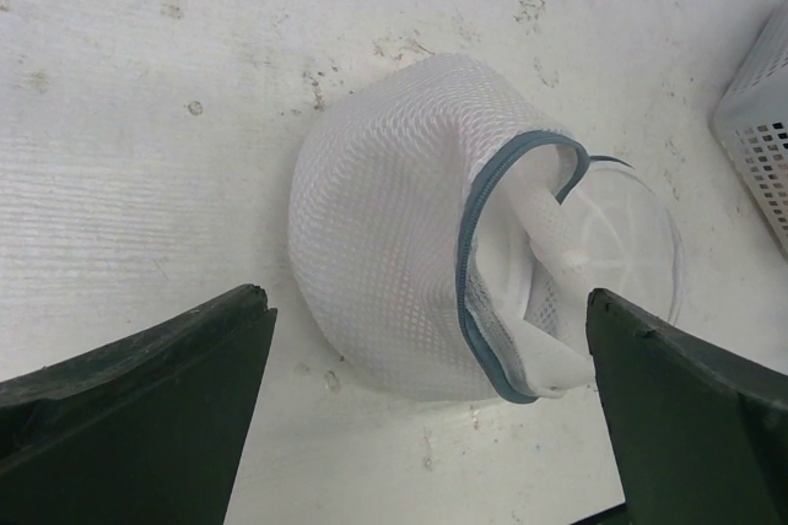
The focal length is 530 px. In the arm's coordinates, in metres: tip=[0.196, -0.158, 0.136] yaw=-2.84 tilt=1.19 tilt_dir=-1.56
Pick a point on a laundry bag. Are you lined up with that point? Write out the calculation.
Laundry bag: pixel (463, 285)
Spot straight below the gripper: (309, 313)
Offset right in the picture ≈ 0.013 m
Offset up in the picture ≈ 0.004 m
Picture right, in the arm's axes = (cos(yaw), sin(yaw)) = (cos(-2.84), sin(-2.84)) = (-0.955, -0.297)
Picture up, in the arm's axes = (-sin(yaw), cos(yaw)) = (0.297, -0.955)
Move = offset right × picture right + offset up × picture up = 0.013 × (-0.955, -0.297) + 0.004 × (0.297, -0.955) = (-0.011, -0.008) m
Goal = tip + move = (0.196, -0.158) + (-0.011, -0.008) = (0.185, -0.166) m
Length of the move = √((-0.011)² + (-0.008)²) = 0.014 m
Lined up (within 0.02 m)? 0.014 < 0.02, so yes
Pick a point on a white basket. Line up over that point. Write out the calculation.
White basket: pixel (777, 131)
Spot straight below the gripper: (309, 313)
Offset right in the picture ≈ 0.385 m
Offset up in the picture ≈ 0.166 m
Picture right, in the arm's axes = (cos(yaw), sin(yaw)) = (cos(-2.84), sin(-2.84)) = (-0.955, -0.297)
Picture up, in the arm's axes = (-sin(yaw), cos(yaw)) = (0.297, -0.955)
Move = offset right × picture right + offset up × picture up = 0.385 × (-0.955, -0.297) + 0.166 × (0.297, -0.955) = (-0.318, -0.273) m
Goal = tip + move = (0.196, -0.158) + (-0.318, -0.273) = (-0.122, -0.431) m
Length of the move = √((-0.318)² + (-0.273)²) = 0.419 m
Lined up to begin with (within 0.02 m)? 0.419 ≥ 0.02, so no
